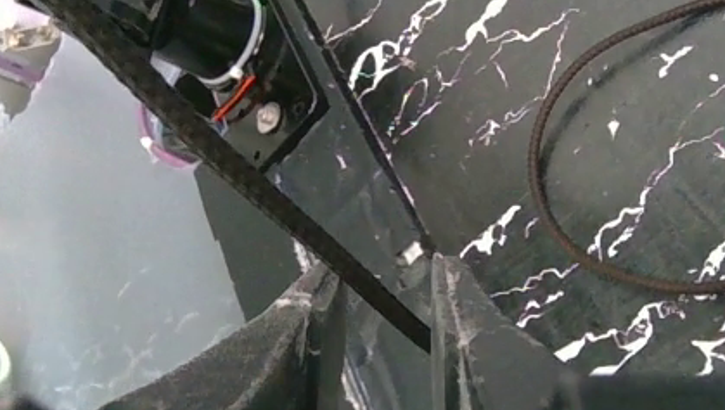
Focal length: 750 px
1. How much distance separates the camera from the surface at (639, 196)? (Unit: m)
0.28 m.
2. Less than 0.2 m from the camera: is that where the surface at (537, 230) is? (Y/N)
N
3. Depth to the surface at (519, 234), please. (Unit: m)
I'd say 0.32 m.
4. which is deeper the surface at (696, 313) or the surface at (431, 57)
The surface at (431, 57), it's more distant.
5. From the camera, how far is the surface at (428, 407)? (Unit: m)
Maybe 0.33 m.
6. Looking at this photo, what's the depth of the surface at (701, 348)? (Unit: m)
Around 0.25 m.
7. The surface at (639, 196) and the surface at (696, 313): distance? (Unit: m)
Close to 0.05 m.
8. Estimate the real-world distance between the surface at (519, 234) and the surface at (428, 407). (Unit: m)
Estimated: 0.09 m.
